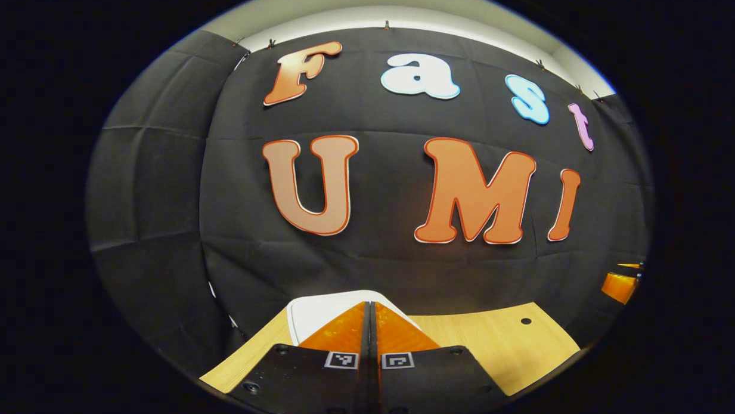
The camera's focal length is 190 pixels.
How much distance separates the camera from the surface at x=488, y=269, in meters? Close to 0.542 m.
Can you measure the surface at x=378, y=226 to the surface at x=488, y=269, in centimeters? About 43.5 cm, straight-line.
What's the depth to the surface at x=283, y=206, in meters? The depth is 0.600 m.
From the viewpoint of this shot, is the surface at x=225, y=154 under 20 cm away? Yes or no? No
